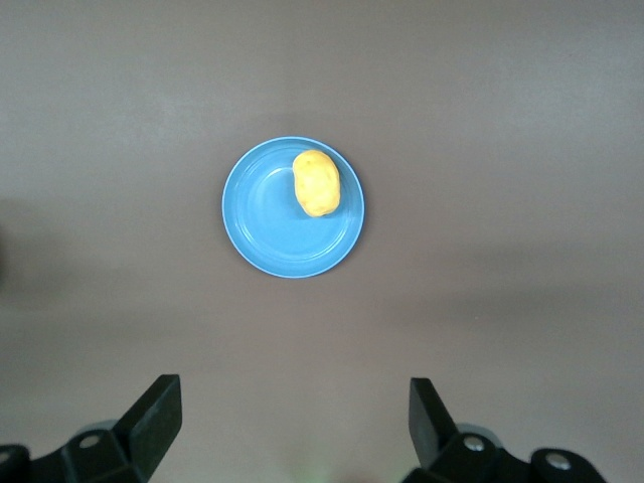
Find the plate. Give the pixel, then the depth in mm.
=> (x=281, y=231), 572 mm
What is the Euclidean distance between the spot at pixel (x=570, y=37) and the spot at pixel (x=389, y=421)?
=> Best guess: 615 mm.
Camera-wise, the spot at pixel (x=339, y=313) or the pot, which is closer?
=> I'd need a view that shows the pot, and this one doesn't.
Are the camera and the potato less than 200 mm apart? Write 1 for yes and 0 for no.
=> 0
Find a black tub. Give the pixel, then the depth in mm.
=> No black tub in view, so I can't say.
